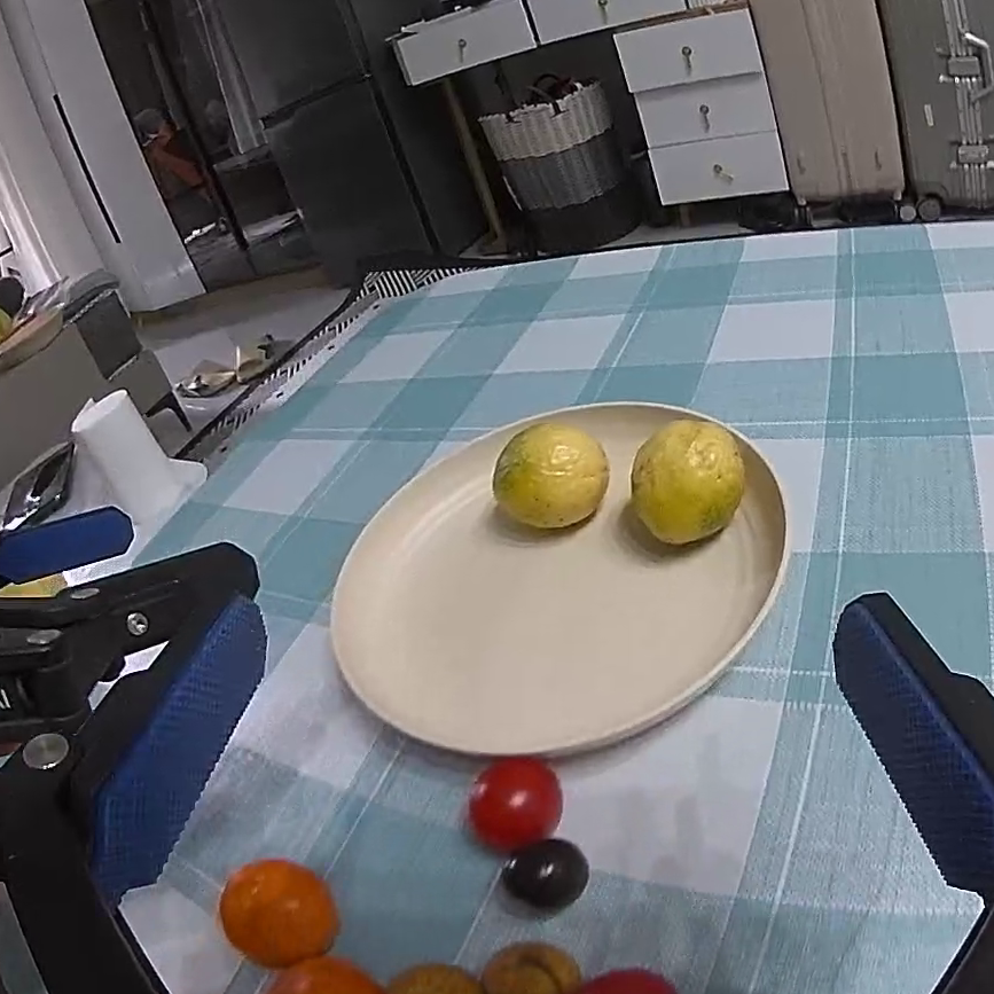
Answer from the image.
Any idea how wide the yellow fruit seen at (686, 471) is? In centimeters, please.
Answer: 4.4 cm.
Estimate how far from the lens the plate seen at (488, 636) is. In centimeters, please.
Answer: 28.0 cm.
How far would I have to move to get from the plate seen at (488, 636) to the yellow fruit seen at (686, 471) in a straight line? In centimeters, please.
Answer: 10.5 cm.
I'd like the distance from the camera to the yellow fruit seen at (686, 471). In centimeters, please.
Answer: 26.6 cm.
